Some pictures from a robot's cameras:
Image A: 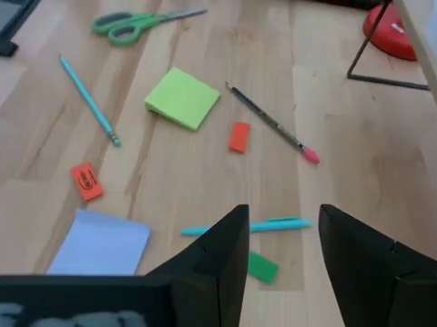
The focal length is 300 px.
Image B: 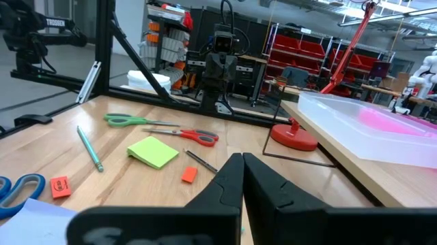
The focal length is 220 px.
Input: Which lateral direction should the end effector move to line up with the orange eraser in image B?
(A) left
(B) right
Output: A
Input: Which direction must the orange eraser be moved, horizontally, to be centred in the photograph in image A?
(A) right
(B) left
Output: A
